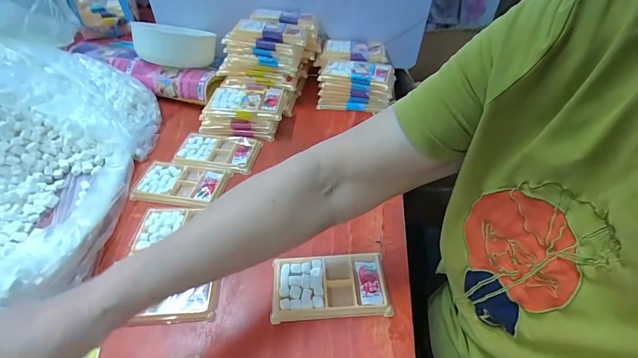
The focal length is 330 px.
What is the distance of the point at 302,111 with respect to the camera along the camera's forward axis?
646 millimetres

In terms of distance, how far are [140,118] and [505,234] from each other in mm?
625

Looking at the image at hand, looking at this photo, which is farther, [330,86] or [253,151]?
[330,86]

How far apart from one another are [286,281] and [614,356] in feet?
0.969

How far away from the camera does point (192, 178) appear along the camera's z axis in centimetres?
53.8

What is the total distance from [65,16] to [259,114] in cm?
44.5

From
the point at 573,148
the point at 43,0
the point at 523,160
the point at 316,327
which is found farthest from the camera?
the point at 43,0

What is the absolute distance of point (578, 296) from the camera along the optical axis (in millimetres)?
220

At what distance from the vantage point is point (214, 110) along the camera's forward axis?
0.580 m

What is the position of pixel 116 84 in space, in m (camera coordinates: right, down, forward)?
(-0.385, -0.181, 0.619)

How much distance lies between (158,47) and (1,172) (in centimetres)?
33.4

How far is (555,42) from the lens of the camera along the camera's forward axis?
0.198 metres

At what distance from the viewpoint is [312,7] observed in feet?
2.238

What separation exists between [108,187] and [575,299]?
56.7 cm

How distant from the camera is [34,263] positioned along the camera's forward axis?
36.3 centimetres

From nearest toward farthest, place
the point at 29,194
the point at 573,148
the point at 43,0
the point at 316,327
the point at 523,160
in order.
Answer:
1. the point at 573,148
2. the point at 523,160
3. the point at 316,327
4. the point at 29,194
5. the point at 43,0

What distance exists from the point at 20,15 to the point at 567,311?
874 mm

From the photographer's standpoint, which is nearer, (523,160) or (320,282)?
(523,160)

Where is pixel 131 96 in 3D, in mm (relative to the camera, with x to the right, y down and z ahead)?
(-359, -158, 625)

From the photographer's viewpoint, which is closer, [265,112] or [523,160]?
[523,160]

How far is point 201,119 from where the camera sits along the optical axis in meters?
0.594

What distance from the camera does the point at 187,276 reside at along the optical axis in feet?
0.888

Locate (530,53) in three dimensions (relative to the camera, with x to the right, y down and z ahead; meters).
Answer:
(0.135, -0.080, 0.208)
